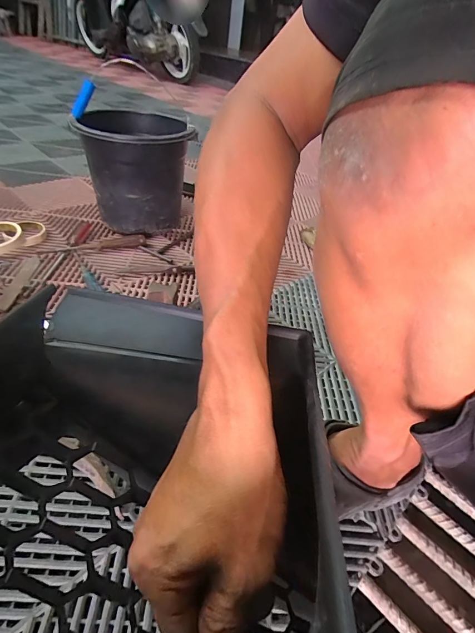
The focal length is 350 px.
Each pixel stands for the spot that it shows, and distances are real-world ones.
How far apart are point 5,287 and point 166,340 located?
0.55 meters

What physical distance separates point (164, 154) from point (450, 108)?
764 mm

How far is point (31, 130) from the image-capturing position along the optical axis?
1.60 meters

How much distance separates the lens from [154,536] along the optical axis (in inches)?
6.73

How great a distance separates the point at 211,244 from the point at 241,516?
0.16 metres

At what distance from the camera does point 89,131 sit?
720 mm

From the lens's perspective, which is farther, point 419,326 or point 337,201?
point 419,326

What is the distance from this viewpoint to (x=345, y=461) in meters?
0.38

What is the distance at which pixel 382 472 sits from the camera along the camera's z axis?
36.6 cm

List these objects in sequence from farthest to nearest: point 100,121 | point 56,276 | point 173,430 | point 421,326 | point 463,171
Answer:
1. point 100,121
2. point 56,276
3. point 173,430
4. point 421,326
5. point 463,171

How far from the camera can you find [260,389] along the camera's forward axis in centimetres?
18.7

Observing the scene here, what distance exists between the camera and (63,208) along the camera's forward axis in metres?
0.97

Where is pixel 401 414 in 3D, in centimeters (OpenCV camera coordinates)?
(14.2, 8.4, 30.0)

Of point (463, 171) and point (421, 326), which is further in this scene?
point (421, 326)

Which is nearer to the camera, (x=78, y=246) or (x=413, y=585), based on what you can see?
(x=413, y=585)

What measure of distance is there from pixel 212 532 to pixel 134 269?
660 mm

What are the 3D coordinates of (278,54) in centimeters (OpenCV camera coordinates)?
(2.9, -18.3, 24.3)

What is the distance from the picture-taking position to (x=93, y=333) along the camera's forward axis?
26.1 cm

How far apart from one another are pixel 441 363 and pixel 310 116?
0.18 m

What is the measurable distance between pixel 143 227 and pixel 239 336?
28.91 inches

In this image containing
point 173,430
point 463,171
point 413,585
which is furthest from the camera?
point 413,585

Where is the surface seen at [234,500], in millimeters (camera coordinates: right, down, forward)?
(-1, 87, 165)

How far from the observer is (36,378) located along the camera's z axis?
0.24 metres
